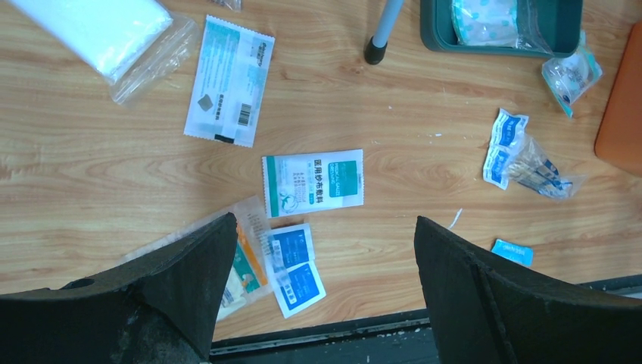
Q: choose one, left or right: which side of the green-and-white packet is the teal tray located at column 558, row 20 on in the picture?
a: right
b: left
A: a
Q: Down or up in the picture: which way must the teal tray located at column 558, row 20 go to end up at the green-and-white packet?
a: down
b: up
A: a
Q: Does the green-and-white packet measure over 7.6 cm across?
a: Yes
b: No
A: b
